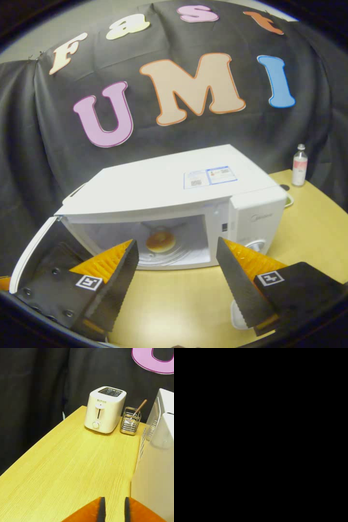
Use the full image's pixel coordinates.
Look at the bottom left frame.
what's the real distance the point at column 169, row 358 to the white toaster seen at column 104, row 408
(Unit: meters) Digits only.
0.422
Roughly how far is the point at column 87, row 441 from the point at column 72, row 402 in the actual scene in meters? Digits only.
0.388
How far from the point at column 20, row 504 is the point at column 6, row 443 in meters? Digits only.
0.299
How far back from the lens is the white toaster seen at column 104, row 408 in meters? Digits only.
0.531
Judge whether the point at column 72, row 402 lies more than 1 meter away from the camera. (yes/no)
no
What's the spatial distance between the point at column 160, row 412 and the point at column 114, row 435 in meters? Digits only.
0.296
